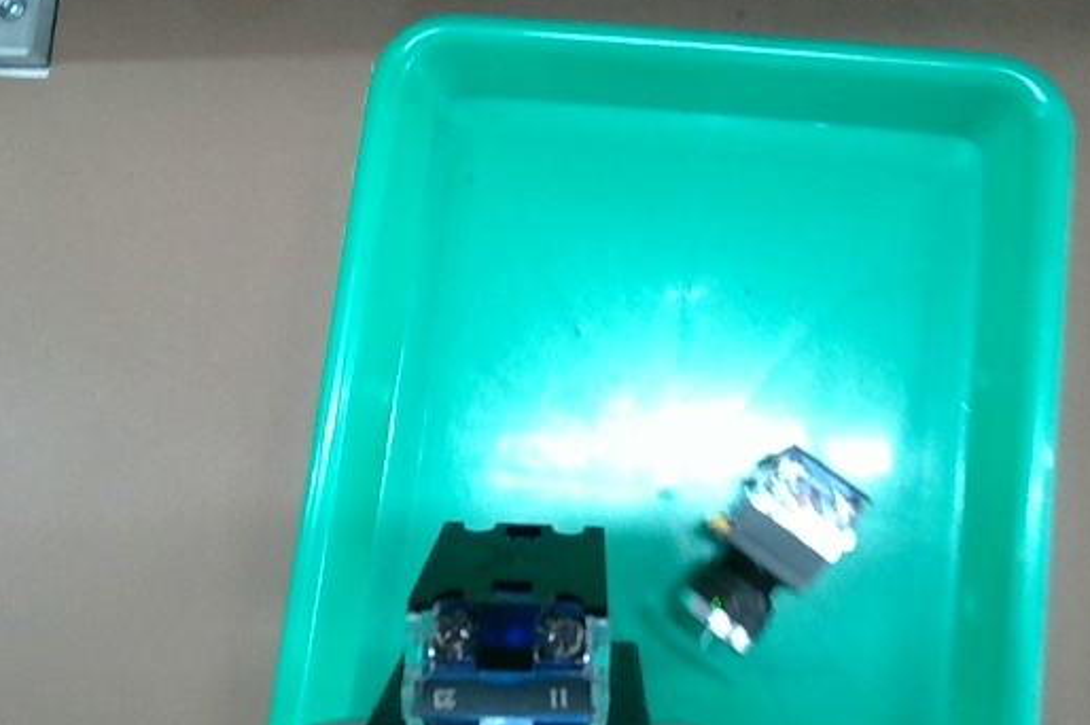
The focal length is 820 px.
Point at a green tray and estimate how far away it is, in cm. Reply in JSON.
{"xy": [652, 259], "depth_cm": 31.4}
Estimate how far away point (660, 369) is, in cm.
30.9
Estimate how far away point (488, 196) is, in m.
0.322
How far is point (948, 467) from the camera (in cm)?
29.6
